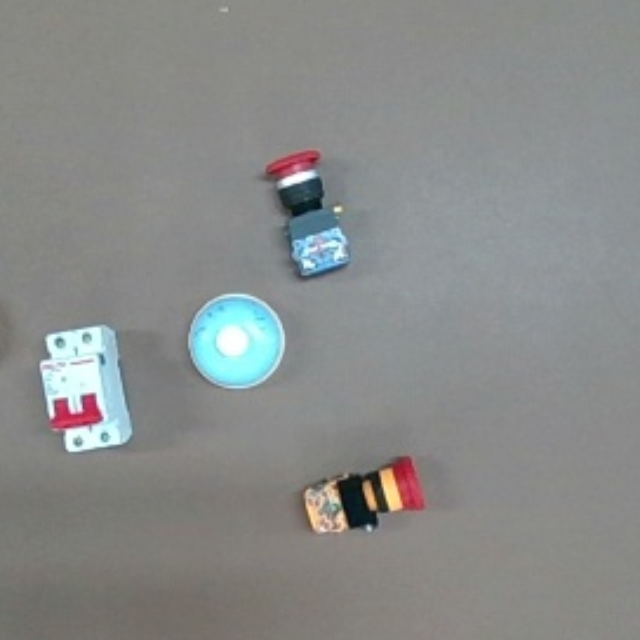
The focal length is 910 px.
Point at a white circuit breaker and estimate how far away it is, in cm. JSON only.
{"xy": [81, 387], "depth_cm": 55.9}
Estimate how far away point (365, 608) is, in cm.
63.9
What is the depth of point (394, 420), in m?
0.629
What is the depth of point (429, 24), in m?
0.609
